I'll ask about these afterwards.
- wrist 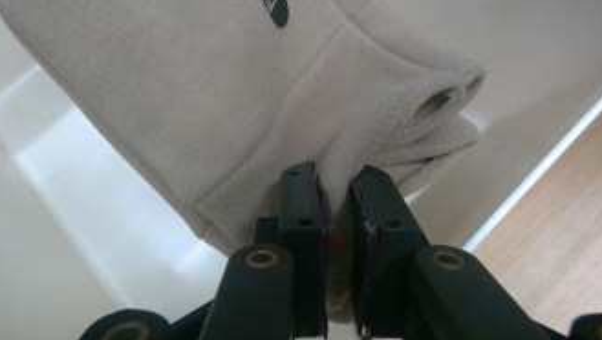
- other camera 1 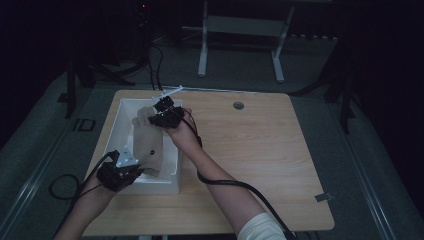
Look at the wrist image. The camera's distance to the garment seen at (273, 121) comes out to 5 inches.
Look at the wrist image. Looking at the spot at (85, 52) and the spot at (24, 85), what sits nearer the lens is the spot at (85, 52).
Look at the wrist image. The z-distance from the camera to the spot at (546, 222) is 8 inches.
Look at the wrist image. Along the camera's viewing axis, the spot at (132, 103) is 4 inches out.
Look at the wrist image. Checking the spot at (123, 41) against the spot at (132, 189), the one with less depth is the spot at (123, 41).
